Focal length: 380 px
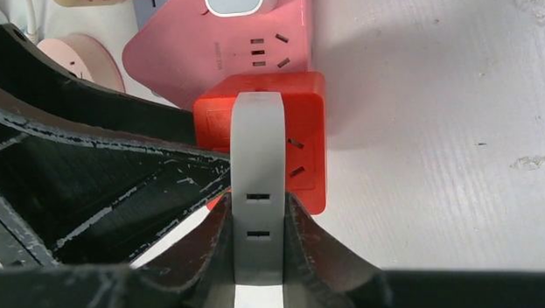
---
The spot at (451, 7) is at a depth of 193 mm.
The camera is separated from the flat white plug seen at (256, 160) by 125 mm.
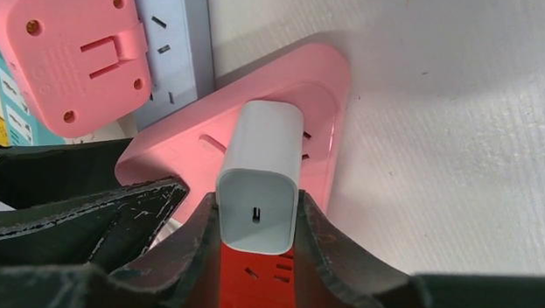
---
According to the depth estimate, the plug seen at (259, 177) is 128 mm from the camera.
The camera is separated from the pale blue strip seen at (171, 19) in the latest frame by 174 mm.
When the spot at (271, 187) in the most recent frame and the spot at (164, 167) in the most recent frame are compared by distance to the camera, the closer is the spot at (271, 187) in the most recent frame.
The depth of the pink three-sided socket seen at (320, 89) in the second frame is 157 mm.
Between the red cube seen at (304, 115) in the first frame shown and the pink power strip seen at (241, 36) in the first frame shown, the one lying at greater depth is the pink power strip.
